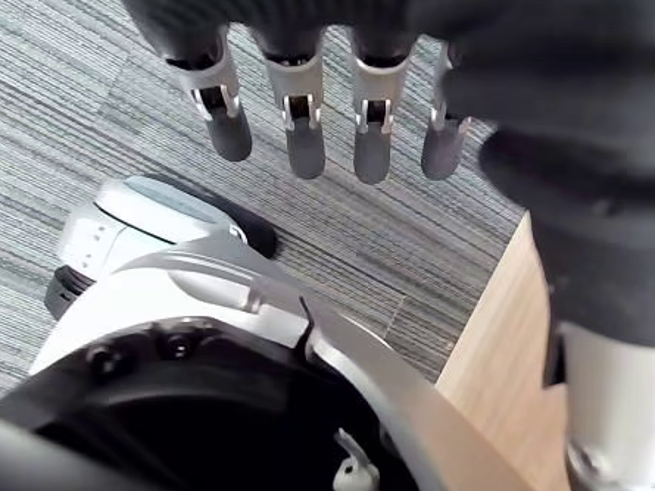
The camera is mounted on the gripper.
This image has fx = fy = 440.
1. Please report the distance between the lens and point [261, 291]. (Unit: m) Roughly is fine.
approx. 0.15 meters
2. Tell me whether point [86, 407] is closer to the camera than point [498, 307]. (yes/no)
yes
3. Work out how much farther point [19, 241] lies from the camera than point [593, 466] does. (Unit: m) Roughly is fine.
approx. 0.51 meters
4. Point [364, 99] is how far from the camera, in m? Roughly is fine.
approx. 0.14 meters
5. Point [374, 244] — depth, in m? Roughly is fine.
approx. 0.66 meters
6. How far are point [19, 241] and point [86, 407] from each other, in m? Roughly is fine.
approx. 0.57 meters
